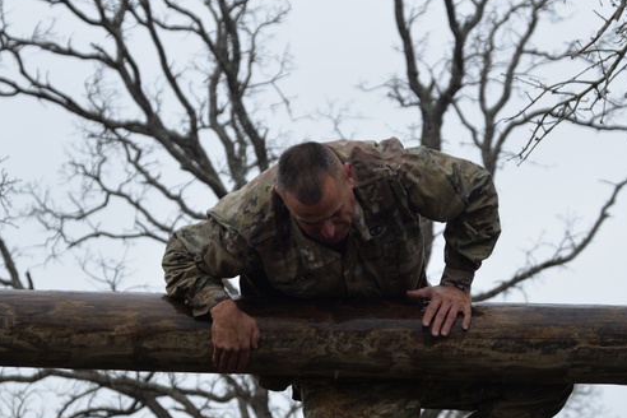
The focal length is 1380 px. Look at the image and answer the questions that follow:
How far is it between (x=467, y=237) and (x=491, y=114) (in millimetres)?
12777

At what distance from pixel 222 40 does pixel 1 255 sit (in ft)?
13.0

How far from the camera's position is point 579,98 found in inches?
237

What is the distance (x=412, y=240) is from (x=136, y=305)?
0.91m

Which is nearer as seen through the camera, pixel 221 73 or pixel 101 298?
pixel 101 298

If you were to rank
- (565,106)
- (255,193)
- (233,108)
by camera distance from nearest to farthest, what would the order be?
(255,193)
(565,106)
(233,108)

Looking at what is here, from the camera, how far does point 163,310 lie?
441 centimetres

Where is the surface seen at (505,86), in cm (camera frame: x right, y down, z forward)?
(240, -154, 1726)

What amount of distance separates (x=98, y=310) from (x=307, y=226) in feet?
2.49

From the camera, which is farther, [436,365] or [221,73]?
[221,73]

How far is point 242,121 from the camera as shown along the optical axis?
17100 mm

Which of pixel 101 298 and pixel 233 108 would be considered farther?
pixel 233 108

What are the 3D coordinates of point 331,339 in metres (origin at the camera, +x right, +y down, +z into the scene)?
(0.06, 0.41, 4.35)

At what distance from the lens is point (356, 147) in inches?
174

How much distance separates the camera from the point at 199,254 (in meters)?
4.38

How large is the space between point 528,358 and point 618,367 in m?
0.30

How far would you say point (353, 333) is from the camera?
4353 millimetres

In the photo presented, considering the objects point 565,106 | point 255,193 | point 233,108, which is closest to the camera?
point 255,193

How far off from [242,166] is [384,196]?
13.1 metres

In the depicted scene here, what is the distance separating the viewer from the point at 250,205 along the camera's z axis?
171 inches

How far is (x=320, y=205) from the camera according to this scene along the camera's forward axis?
161 inches

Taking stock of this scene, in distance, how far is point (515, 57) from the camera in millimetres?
16960

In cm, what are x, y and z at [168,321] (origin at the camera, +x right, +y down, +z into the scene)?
(-46, 36, 438)
